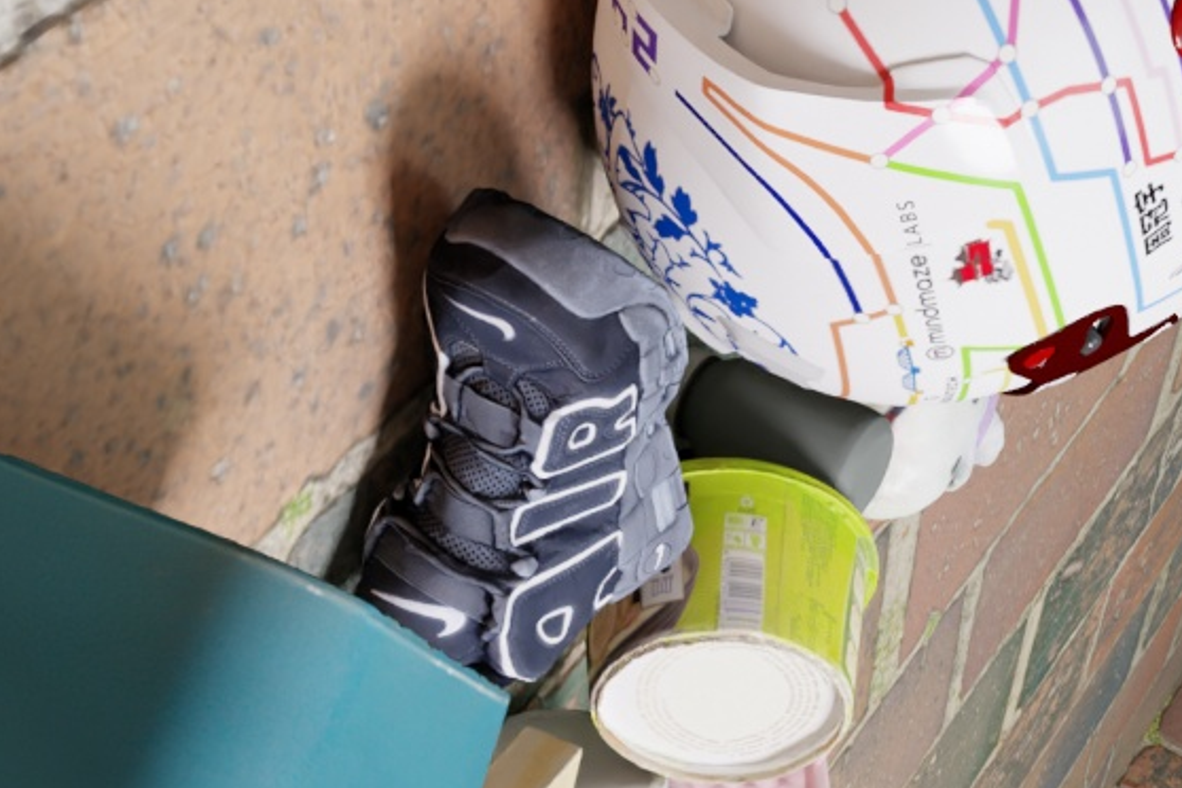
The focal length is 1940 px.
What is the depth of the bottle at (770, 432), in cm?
93.1
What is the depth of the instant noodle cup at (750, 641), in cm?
89.2
